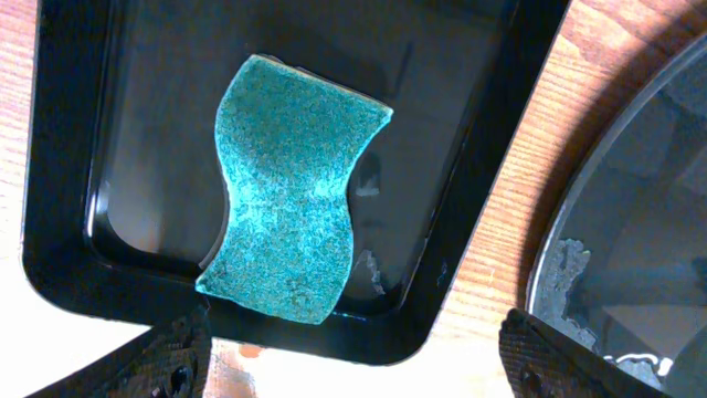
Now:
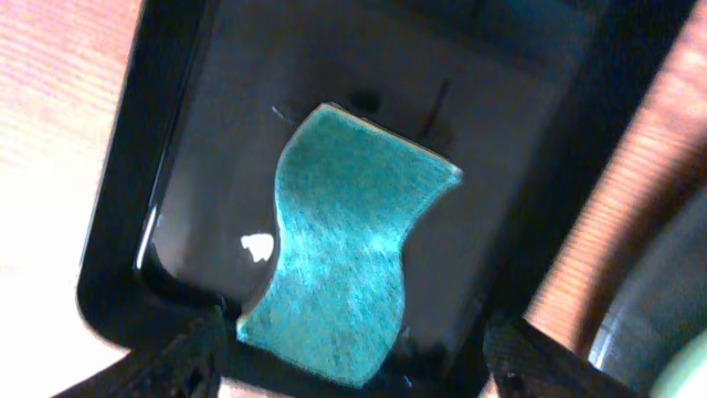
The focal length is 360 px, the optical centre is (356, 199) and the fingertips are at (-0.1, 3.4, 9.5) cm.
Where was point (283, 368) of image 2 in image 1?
[244, 314]
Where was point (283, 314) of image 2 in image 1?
[238, 263]
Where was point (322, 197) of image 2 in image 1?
[260, 146]
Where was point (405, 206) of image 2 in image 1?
[343, 149]
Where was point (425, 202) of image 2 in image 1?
[362, 144]
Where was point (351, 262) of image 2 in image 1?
[297, 207]
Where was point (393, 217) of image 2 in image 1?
[332, 160]
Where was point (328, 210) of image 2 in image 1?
[268, 159]
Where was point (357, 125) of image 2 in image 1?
[287, 72]
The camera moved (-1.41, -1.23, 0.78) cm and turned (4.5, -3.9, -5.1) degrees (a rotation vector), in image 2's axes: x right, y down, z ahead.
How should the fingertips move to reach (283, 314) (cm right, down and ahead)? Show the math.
Match in image 1: (238, 263)
Lens distortion: small
Corrected for the turn = (238, 263) rotated by (-4.5, 3.9, 5.1) degrees = (257, 281)
Shift in y = 281 - 314 = -33 px
Pixels from centre = 281 - 199 = 82 px
Depth = (focal length · move down - pixels from centre · move ahead) / shift = (360 · (-1.23) - 82 · 0.78) / (-33) = (-442.8 - 63.96) / (-33) = -506.76 / (-33) = 15.4 cm
Right of the camera = (x - centre x) · depth / focal length = (283 - 356) · 15.4 / 360 = -3.1 cm
Down from the camera = (y - centre y) · depth / focal length = (314 - 199) · 15.4 / 360 = 4.9 cm
Offset = (right, down, depth) - fingertips = (-3.1, 4.9, 15.4) - (-0.1, 3.4, 9.5) = (-3.0, 1.5, 5.9) cm
Is that point where the fingertips would close? no
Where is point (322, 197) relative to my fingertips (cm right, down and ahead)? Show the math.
Match in image 1: (260, 146)
Lens distortion: small
Corrected for the turn = (260, 146) rotated by (-4.5, 3.9, 5.1) degrees = (290, 168)
Shift in x = 290 - 322 = -32 px
Pixels from centre = 290 - 356 = -66 px
Depth = (focal length · move right - pixels from centre · move ahead) / shift = (360 · (-1.41) - (-66) · 0.78) / (-32) = (-507.6 - (-51.48)) / (-32) = -456.12 / (-32) = 14.3 cm
Right of the camera = (x - centre x) · depth / focal length = (322 - 356) · 14.3 / 360 = -1.4 cm
Down from the camera = (y - centre y) · depth / focal length = (197 - 199) · 14.3 / 360 = -0.1 cm
Offset = (right, down, depth) - fingertips = (-1.4, -0.1, 14.3) - (-0.1, 3.4, 9.5) = (-1.3, -3.5, 4.8) cm
Is that point where the fingertips would close? no
